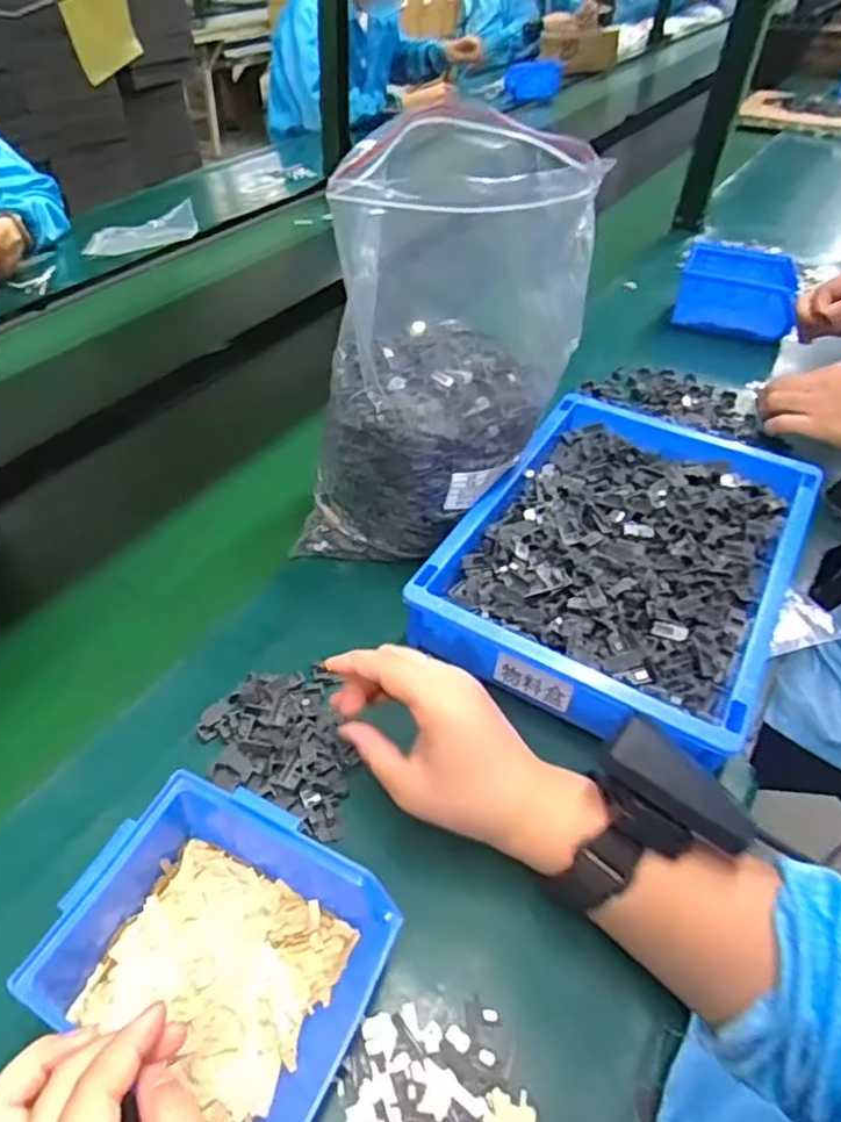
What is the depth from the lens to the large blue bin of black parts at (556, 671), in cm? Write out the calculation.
Edges: (404, 586), (763, 695)
True size parallel to the image plane ≈ 28.7 cm
Size in the image = √((763 - 404)² + (695 - 586)²) = 375 px
Focal length ≈ 700 px
Depth = focal length × true size / size in the image = 700 × 28.7 / 375 = 53.6 cm
